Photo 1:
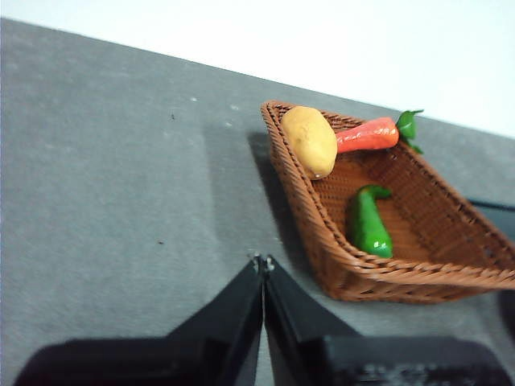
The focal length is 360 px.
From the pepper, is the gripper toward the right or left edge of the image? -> left
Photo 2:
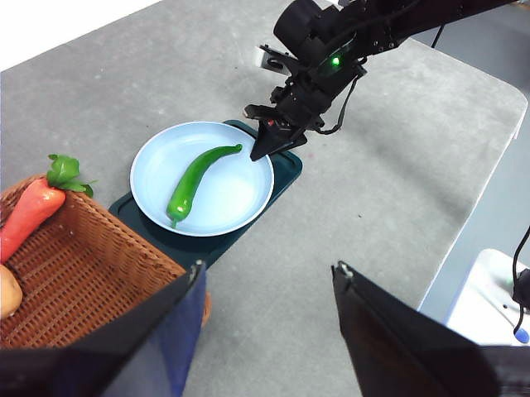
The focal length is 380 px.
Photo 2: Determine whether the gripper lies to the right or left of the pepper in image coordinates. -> right
